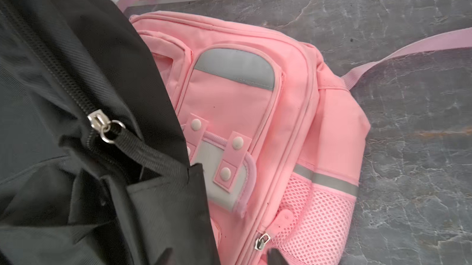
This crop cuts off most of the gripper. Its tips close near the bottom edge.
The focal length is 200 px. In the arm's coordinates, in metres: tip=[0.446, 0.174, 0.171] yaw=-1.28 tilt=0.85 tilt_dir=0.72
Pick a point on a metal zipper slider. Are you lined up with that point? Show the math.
Metal zipper slider: pixel (261, 239)
Going straight down, the gripper lands at: (266, 237)
Gap right in the picture ≈ -0.004 m
Gap up in the picture ≈ -0.002 m
Picture right, in the arm's axes = (cos(yaw), sin(yaw)) = (cos(-1.28), sin(-1.28)) = (0.287, -0.958)
Picture up, in the arm's axes = (-sin(yaw), cos(yaw)) = (0.958, 0.287)
Move = gap right · picture right + gap up · picture up = -0.004 · (0.287, -0.958) + (-0.002) · (0.958, 0.287) = (-0.003, 0.003) m
New position = tip + move = (0.446, 0.174) + (-0.003, 0.003) = (0.443, 0.177) m
Distance to move = √((-0.003)² + 0.003²) = 0.004 m
Lined up (within 0.02 m)? 0.004 < 0.02, so yes
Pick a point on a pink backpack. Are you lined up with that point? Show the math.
Pink backpack: pixel (284, 127)
Going straight down, the gripper lands at: (266, 237)
Gap right in the picture ≈ 0.025 m
Gap up in the picture ≈ 0.094 m
Picture right, in the arm's axes = (cos(yaw), sin(yaw)) = (cos(-1.28), sin(-1.28)) = (0.287, -0.958)
Picture up, in the arm's axes = (-sin(yaw), cos(yaw)) = (0.958, 0.287)
Move = gap right · picture right + gap up · picture up = 0.025 · (0.287, -0.958) + 0.094 · (0.958, 0.287) = (0.097, 0.003) m
New position = tip + move = (0.446, 0.174) + (0.097, 0.003) = (0.543, 0.177) m
Distance to move = √(0.097² + 0.003²) = 0.097 m
Lined up (within 0.02 m)? 0.097 ≥ 0.02, so no
